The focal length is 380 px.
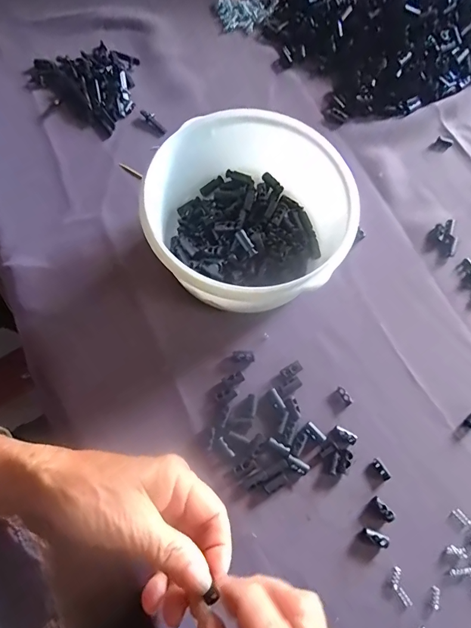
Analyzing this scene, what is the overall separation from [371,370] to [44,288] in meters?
0.295

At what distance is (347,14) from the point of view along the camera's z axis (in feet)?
1.322

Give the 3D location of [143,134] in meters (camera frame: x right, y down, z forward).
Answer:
(-0.096, -0.187, 0.390)

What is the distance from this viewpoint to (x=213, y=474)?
0.291 m

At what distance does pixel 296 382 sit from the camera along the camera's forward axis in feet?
1.013

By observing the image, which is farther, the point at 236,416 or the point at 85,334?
the point at 85,334

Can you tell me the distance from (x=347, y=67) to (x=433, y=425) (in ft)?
1.217

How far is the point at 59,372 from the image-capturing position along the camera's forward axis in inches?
13.19

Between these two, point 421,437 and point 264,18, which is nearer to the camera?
point 421,437

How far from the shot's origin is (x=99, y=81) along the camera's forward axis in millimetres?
384

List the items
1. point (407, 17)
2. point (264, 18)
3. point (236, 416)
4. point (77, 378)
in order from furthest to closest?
point (264, 18) → point (407, 17) → point (77, 378) → point (236, 416)

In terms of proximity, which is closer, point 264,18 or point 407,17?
point 407,17

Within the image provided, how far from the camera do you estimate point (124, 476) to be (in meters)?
0.227

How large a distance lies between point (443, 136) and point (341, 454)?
34.4 cm

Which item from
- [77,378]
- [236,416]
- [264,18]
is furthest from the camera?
[264,18]

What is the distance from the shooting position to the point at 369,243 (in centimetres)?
35.5

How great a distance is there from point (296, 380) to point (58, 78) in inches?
15.47

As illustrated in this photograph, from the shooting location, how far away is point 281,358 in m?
0.321

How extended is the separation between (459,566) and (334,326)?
19.9cm

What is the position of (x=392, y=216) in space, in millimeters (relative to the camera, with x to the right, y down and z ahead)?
(153, -95, 366)

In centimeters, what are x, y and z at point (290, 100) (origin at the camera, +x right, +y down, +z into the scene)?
(5.9, -22.9, 40.3)

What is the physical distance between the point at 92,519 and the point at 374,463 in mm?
209

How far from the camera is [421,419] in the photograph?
31.2cm
